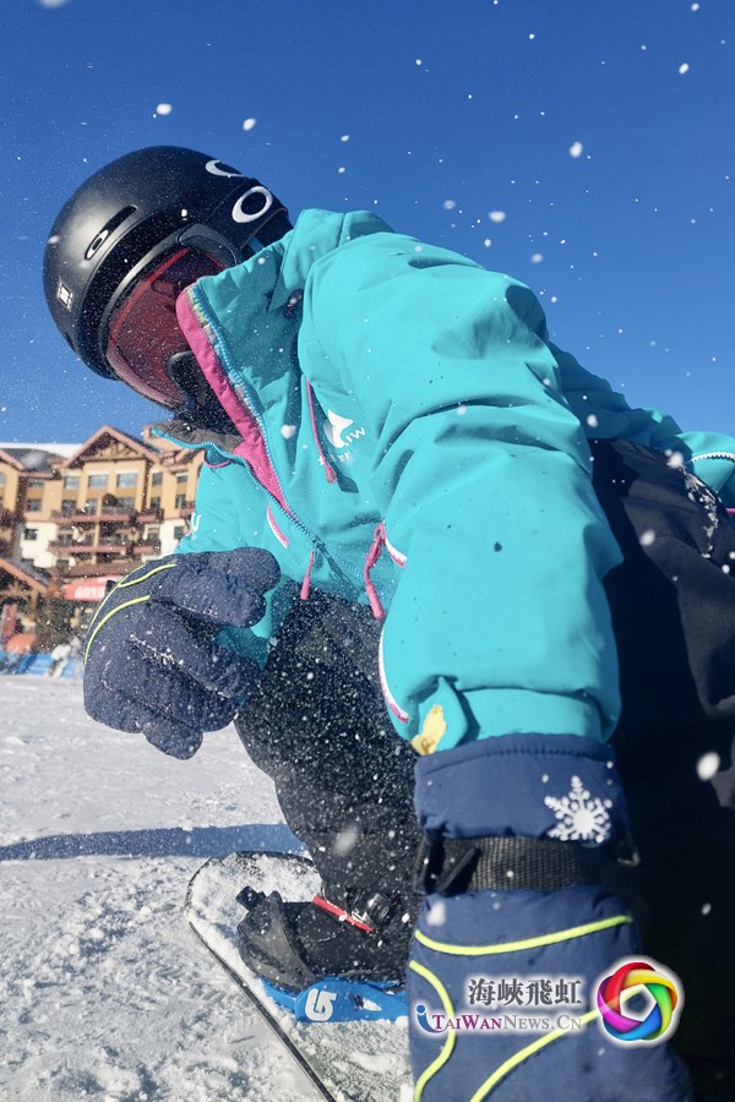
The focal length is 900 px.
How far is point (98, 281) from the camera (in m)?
0.937
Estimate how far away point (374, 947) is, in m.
0.738
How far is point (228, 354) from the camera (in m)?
0.670
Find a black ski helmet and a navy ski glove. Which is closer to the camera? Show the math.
Black ski helmet: at (146, 234), depth ≈ 92.8 cm
Navy ski glove: at (175, 645), depth ≈ 65.4 cm
Depths: 65.4 < 92.8
Closer to the camera: navy ski glove
